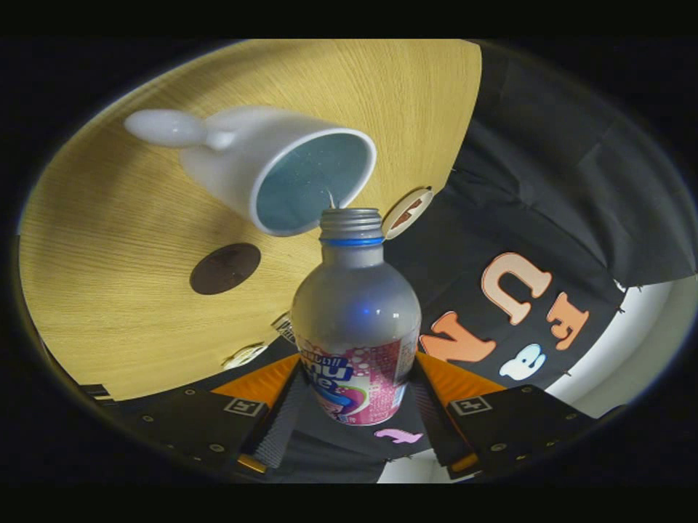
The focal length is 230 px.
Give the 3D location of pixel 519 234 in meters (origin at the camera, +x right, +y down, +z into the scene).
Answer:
(0.659, -0.122, 0.725)

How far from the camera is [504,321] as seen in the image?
0.710 metres

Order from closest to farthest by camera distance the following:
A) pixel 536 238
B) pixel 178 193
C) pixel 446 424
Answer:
pixel 446 424
pixel 178 193
pixel 536 238

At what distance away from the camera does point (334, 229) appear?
3.96 inches

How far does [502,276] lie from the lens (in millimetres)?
738

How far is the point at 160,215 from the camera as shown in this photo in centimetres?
13.9

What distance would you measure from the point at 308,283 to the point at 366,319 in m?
0.034

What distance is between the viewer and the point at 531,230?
0.712m

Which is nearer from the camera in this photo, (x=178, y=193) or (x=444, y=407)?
(x=444, y=407)

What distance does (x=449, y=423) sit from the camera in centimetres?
6.1

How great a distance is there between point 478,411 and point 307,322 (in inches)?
3.43

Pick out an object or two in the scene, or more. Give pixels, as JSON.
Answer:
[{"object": "clear bottle", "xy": [358, 319]}, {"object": "small round tag", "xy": [407, 213]}, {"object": "white cup", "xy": [288, 171]}, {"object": "light wooden table", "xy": [121, 254]}, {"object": "dark round coaster", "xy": [225, 268]}]

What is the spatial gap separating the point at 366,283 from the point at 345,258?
0.016 m

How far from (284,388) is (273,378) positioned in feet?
0.039

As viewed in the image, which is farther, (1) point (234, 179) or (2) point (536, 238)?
(2) point (536, 238)

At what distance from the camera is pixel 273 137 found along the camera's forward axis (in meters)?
0.088

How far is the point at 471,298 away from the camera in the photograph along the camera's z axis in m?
0.760

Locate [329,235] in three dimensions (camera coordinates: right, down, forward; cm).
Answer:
(-0.8, -1.3, 10.2)
